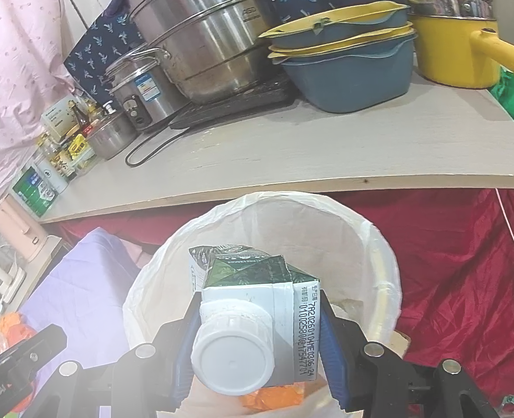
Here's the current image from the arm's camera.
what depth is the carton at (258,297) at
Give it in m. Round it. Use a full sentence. From where the picture was taken, the carton at (258,297) is about 0.10 m away.
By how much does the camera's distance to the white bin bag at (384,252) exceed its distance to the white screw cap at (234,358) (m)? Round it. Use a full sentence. Measured from the camera, the white bin bag at (384,252) sits behind the white screw cap at (234,358) by 0.12 m.
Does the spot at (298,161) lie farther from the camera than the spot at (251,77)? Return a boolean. False
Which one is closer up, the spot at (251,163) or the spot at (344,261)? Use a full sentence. Looking at the spot at (251,163) and the spot at (344,261), the camera sits closer to the spot at (344,261).
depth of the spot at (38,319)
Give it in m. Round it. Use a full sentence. The distance between the lens and the spot at (38,319) is 0.37 m.
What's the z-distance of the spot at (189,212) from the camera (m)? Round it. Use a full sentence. Seen from the camera, the spot at (189,212) lies at a depth of 0.54 m.
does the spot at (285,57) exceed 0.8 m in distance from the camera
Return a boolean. False
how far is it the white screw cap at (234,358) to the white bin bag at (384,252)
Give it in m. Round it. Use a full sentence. Between the white screw cap at (234,358) and the white bin bag at (384,252), the distance is 0.16 m.
